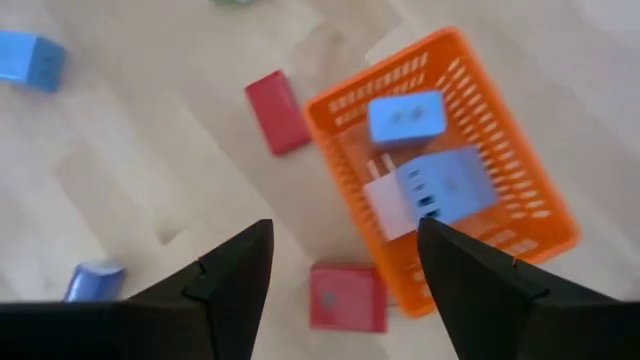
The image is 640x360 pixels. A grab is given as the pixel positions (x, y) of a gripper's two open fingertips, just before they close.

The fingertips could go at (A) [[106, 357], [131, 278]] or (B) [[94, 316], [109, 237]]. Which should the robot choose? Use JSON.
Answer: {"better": "B", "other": "slips"}

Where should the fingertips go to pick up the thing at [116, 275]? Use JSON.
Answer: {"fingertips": [[94, 303], [109, 251]]}

